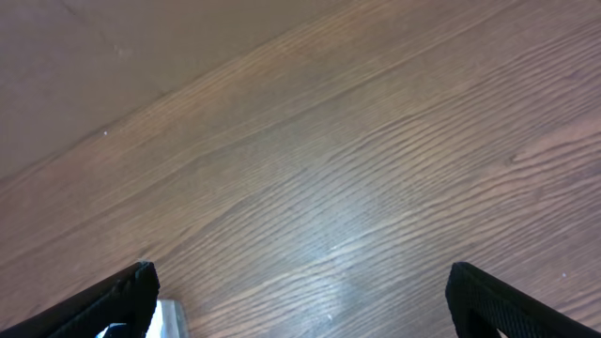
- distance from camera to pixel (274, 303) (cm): 39
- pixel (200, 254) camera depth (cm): 43
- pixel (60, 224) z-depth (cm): 50
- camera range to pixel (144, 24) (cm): 42
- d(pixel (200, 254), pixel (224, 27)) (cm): 35
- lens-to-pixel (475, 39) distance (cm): 46
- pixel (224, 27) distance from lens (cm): 48
